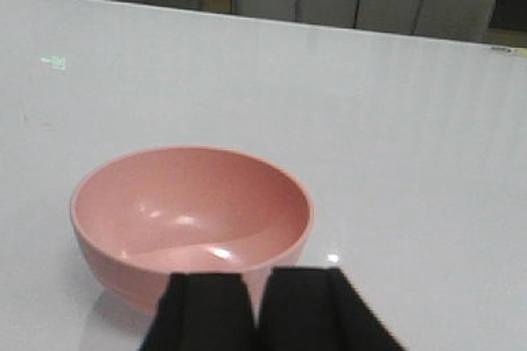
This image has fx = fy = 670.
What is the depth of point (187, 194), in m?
0.435
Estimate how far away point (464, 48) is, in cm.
87.0
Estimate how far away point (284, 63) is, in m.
0.771
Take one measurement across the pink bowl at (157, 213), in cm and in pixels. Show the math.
Real span: about 13.0 cm
Opposite edges: (77, 236), (311, 217)
Span in the image = sqrt((311 - 77)^2 + (236 - 217)^2) = 235 px
